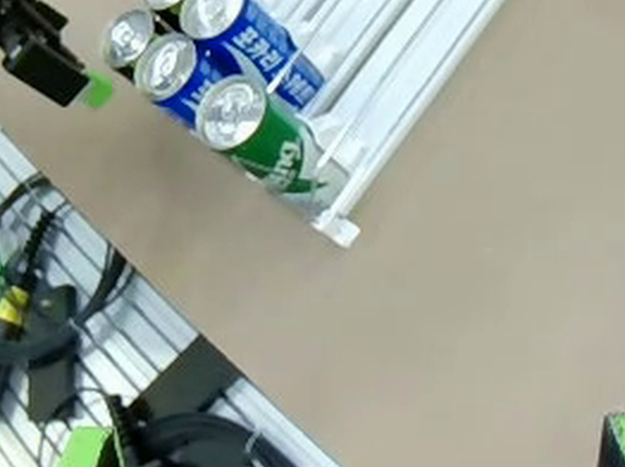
the green can located at column 244, row 122 width, estimated: 2.0 in
the green can located at column 244, row 122 range from camera: 21.5 in
